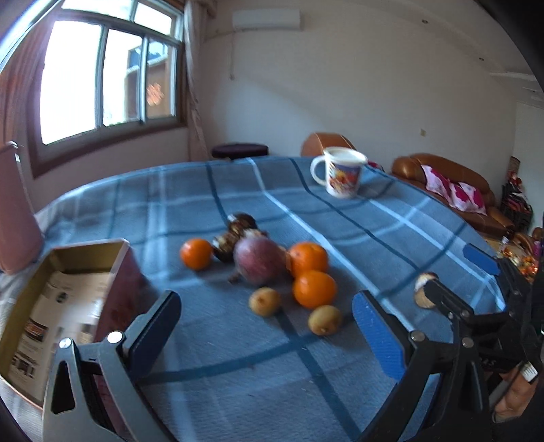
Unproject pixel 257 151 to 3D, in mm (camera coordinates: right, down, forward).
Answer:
(-86, -805, 1948)

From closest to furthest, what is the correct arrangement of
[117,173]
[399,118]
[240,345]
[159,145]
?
[240,345], [117,173], [159,145], [399,118]

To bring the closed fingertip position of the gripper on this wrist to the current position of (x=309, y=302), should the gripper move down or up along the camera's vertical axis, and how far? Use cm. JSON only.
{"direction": "down", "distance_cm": 2.7}

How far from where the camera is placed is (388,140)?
82.61 inches

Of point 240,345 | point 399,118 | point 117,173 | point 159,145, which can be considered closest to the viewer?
point 240,345

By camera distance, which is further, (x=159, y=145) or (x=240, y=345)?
(x=159, y=145)

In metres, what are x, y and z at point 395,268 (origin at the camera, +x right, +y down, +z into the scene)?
(0.174, 0.048, 0.237)

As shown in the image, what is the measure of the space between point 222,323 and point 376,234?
0.894ft

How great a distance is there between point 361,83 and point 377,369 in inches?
107.00

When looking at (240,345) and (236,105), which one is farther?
(236,105)

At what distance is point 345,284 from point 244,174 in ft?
1.05

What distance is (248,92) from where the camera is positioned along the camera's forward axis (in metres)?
2.04

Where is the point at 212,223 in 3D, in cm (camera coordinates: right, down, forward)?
(-8.4, -1.5, 32.1)

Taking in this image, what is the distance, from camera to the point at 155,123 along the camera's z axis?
154.0 cm

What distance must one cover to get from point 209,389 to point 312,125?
2.54 m

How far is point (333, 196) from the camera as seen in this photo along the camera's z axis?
0.45 metres

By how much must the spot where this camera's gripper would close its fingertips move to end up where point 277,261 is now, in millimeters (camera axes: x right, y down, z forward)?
(12, -8, 64)

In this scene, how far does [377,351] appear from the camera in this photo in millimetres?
75

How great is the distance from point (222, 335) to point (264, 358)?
0.04 m

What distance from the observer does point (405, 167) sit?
6.368ft

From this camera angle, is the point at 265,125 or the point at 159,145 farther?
the point at 265,125

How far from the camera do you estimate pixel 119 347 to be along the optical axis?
0.06m

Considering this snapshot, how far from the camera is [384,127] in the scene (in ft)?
6.65

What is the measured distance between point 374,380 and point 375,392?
0.01 metres

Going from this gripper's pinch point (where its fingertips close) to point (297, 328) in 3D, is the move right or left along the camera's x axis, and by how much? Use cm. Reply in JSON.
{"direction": "right", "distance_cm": 2.8}

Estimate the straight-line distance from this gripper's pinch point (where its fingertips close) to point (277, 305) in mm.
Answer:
56

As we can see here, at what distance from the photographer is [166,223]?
30.1 centimetres
